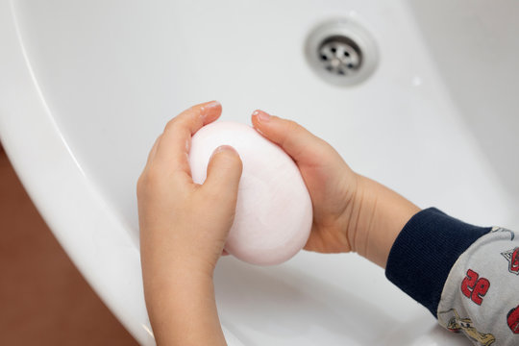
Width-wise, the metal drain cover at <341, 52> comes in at 6 centimetres.
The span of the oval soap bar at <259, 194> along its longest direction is 9 centimetres.
